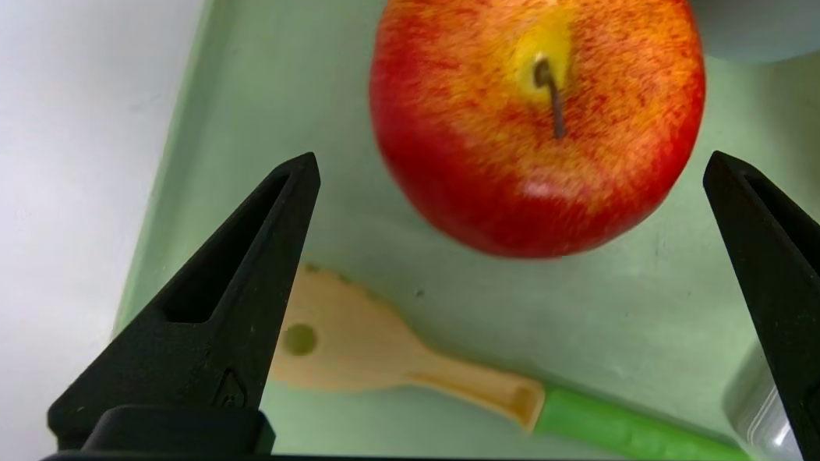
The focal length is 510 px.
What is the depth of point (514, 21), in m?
0.100
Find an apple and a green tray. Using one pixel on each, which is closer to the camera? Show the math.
Apple: pixel (536, 80), depth ≈ 10.0 cm
Green tray: pixel (616, 320), depth ≈ 16.8 cm
Depths: 10.0 < 16.8
Answer: apple
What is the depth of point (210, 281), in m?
0.082
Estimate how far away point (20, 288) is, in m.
0.171
